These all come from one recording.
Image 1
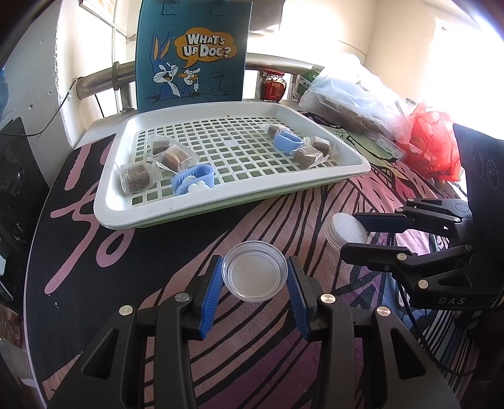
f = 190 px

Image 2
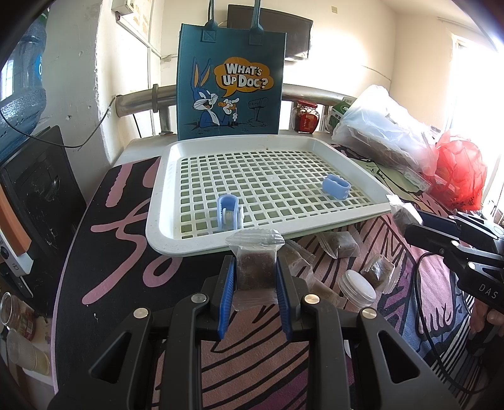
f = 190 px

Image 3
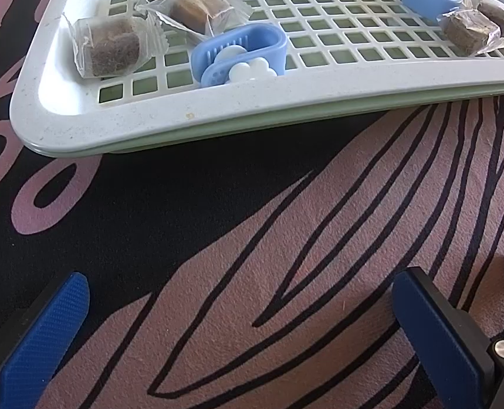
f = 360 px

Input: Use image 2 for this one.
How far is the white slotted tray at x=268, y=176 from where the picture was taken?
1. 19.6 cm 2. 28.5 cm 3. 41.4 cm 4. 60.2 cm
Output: 2
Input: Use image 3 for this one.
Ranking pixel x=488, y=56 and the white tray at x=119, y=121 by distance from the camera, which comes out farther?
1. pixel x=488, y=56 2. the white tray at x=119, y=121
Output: 1
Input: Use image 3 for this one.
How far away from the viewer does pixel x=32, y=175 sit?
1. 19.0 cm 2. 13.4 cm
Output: 2
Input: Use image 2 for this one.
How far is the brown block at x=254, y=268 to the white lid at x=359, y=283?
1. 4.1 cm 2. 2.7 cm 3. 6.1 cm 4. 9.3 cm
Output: 4
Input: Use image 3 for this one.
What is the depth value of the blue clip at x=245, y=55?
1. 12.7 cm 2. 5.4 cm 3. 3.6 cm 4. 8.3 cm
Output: 1
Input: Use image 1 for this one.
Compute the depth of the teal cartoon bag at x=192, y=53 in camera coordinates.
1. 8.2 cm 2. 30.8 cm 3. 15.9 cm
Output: 2
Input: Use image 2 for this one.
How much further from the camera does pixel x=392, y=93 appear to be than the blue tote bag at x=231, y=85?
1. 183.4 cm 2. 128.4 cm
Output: 2
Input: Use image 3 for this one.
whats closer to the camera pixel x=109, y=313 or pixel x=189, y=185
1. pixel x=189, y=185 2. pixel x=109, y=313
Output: 2
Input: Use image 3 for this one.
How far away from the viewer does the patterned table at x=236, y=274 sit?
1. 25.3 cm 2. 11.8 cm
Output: 2
